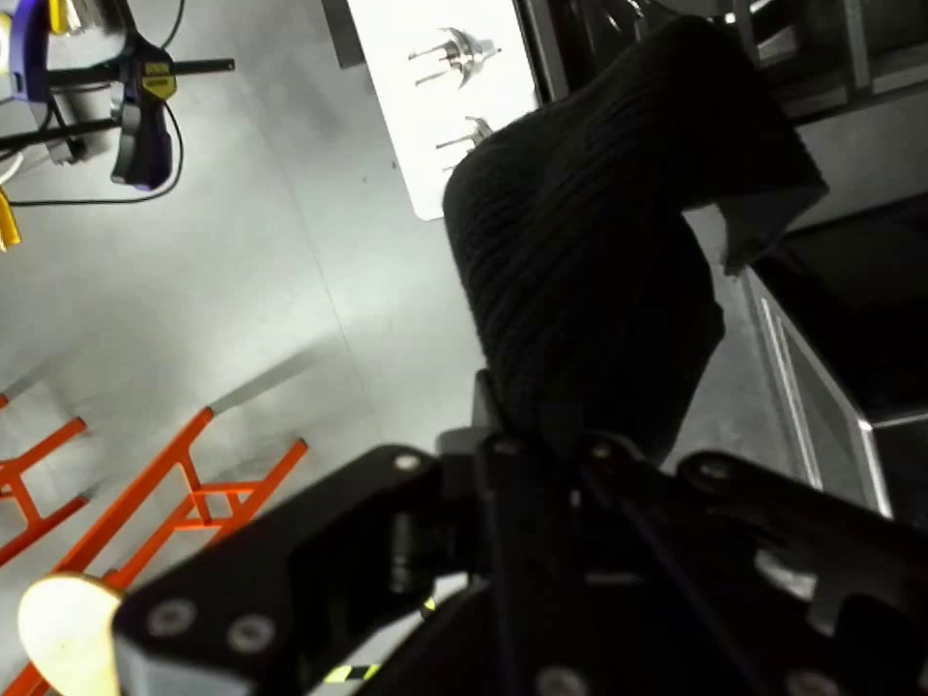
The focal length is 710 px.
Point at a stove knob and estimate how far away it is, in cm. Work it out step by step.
Pixel: (443, 61)
Endpoints: (408, 57), (476, 60)
Apparent size = √((476 − 408)² + (60 − 57)²) = 68 px
Real size ≈ 5.4 cm
Depth = focal length × real size ÷ apparent size = 710 × 5.4 ÷ 68 = 56.4 cm
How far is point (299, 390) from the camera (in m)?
1.866
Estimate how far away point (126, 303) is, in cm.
191.0
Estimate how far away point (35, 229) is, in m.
1.906
